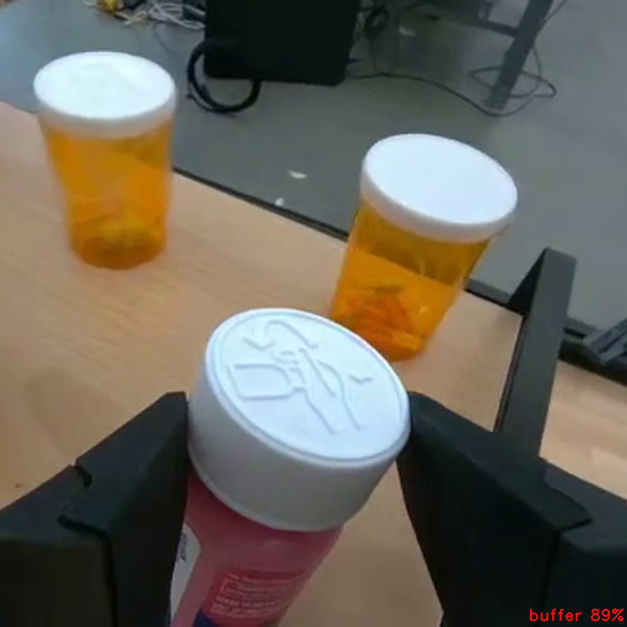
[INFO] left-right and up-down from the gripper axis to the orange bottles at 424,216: right 4 cm / up 3 cm
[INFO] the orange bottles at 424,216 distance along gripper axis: 6 cm
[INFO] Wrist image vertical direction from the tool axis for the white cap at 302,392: up
